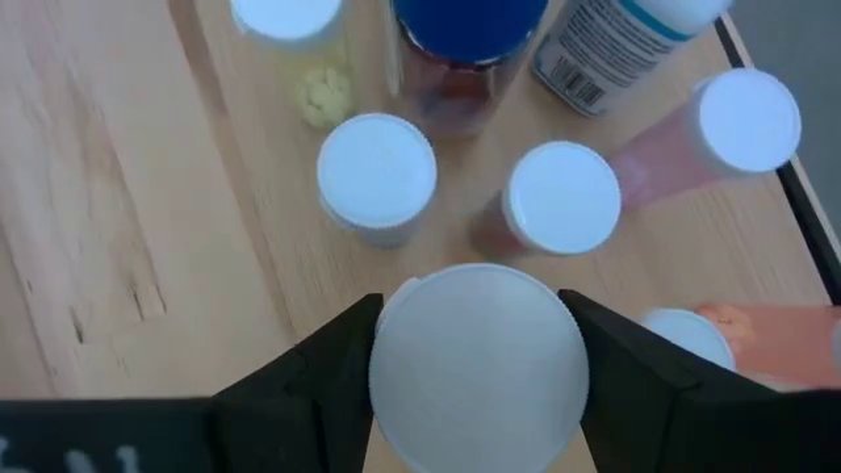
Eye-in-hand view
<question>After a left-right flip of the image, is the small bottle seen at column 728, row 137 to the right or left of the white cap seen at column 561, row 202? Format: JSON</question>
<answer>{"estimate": "left"}</answer>
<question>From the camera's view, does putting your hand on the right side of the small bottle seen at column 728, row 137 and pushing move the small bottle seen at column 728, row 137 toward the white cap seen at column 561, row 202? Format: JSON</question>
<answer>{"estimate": "yes"}</answer>
